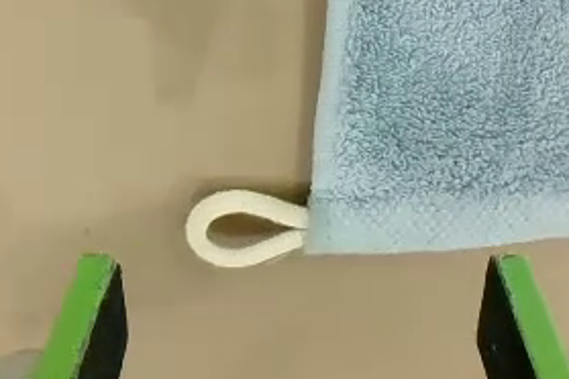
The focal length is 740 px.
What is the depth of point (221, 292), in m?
0.203
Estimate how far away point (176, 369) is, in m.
0.214
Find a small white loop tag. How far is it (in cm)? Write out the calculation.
Position in the image: (225, 204)
Opposite edges: (186, 229), (304, 229)
Size in the image = 304 - 186 = 118 px
Physical size ~ 3.1 cm
Distance = focal length * physical size / size in the image = 740 * 3.1 / 118 = 19.4 cm
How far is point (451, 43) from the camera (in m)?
0.177
